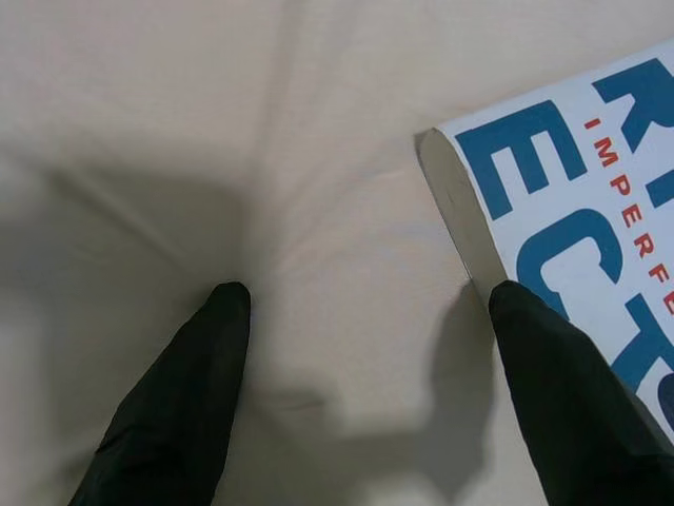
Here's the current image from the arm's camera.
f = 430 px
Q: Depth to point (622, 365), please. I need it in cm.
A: 10.7
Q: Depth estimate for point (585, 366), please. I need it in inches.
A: 2.8
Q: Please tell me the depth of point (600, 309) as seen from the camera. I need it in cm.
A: 11.2
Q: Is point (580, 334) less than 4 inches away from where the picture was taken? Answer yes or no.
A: yes
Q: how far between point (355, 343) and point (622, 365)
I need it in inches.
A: 2.6
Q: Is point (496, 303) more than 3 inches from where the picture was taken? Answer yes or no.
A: yes
